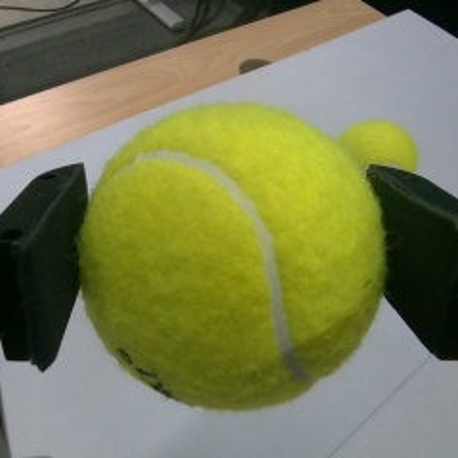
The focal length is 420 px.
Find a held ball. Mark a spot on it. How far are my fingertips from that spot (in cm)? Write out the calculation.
Where the fingertips would meet: pixel (216, 211), depth ≈ 10.8 cm
Held ball: pixel (233, 256), depth ≈ 7.6 cm
Ahead = object depth - fingertip depth = 7.6 - 10.8 = -3.2 cm
Right of the fingertips ≈ 0.2 cm
Down from the fingertips ≈ 1.0 cm
Distance = √(ahead² + right² + down²) = √((-3.2)² + 0.2² + 1.0²) = 3.4 cm
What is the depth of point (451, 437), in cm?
24.3
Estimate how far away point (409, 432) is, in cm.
24.3
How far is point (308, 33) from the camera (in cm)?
54.2
